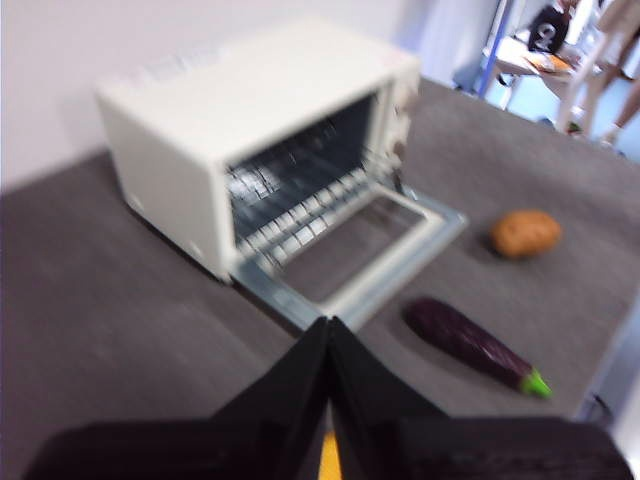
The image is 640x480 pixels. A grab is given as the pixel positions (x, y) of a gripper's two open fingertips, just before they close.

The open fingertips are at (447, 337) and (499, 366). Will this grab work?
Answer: No

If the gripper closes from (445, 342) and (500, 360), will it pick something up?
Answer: No

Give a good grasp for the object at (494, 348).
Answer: [[471, 386], [502, 336]]

